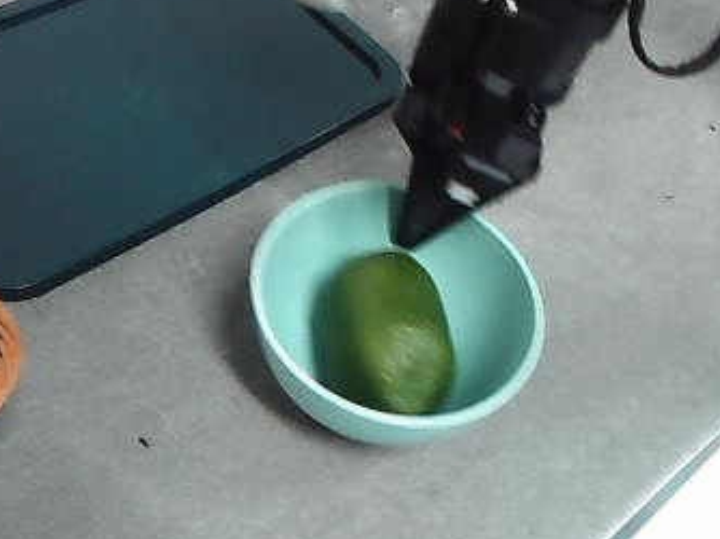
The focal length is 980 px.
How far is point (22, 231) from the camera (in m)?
0.446
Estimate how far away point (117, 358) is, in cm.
42.1
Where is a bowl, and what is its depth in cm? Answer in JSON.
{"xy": [501, 289], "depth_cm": 43.1}
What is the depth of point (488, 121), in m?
0.392
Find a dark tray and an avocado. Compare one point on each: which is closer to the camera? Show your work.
Dark tray: pixel (106, 91), depth ≈ 50.7 cm
Avocado: pixel (397, 330), depth ≈ 39.8 cm
Comparison: 39.8 < 50.7
Closer to the camera: avocado
